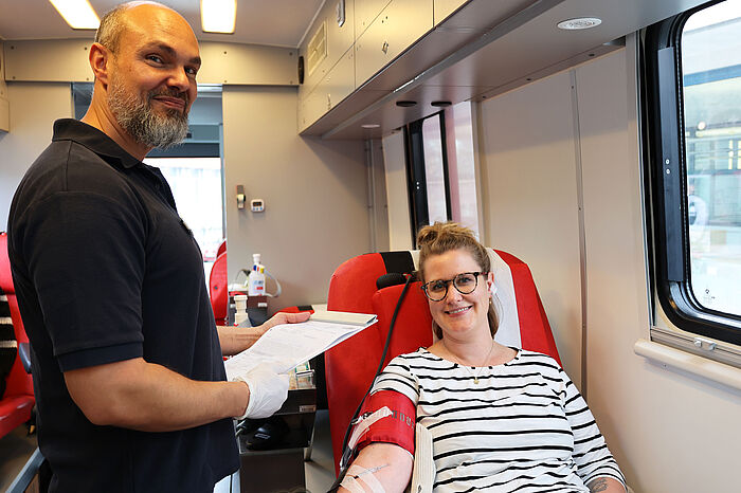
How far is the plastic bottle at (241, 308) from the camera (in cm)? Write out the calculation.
Edges: (240, 294), (241, 326)
Real span ≈ 20.7 cm
Span in pixels = √((241 − 240)² + (326 − 294)²) = 32 px
Focal length ≈ 590 px
Distance from the camera = focal length × real span ÷ span in pixels = 590 × 20.7 ÷ 32 = 381.7 cm
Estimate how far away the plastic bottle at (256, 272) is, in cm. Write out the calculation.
Edges: (255, 253), (256, 296)
Real span ≈ 31.6 cm
Span in pixels = √((256 − 255)² + (296 − 253)²) = 43 px
Distance from the camera = focal length × real span ÷ span in pixels = 590 × 31.6 ÷ 43 = 433.6 cm
